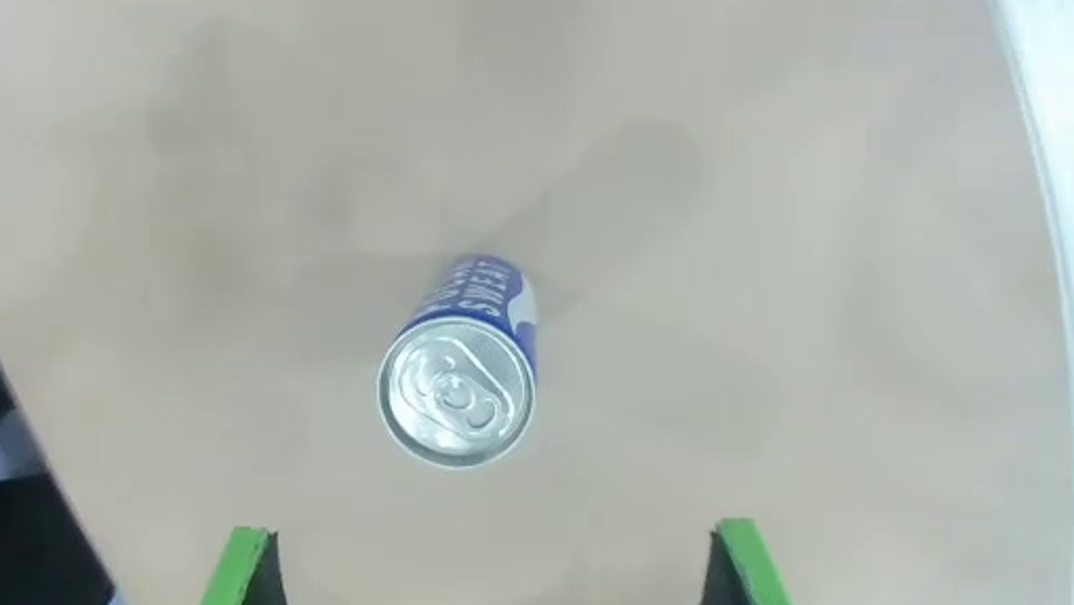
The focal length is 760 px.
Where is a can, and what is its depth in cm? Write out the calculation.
Position in the image: (460, 367)
Opposite edges: (384, 361), (533, 361)
Apparent size = 533 - 384 = 149 px
Real size: about 4.7 cm
Distance from the camera = focal length * real size / apparent size = 760 * 4.7 / 149 = 24.0 cm
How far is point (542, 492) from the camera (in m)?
0.391
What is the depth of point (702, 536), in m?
0.389
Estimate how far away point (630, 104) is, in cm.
33.6
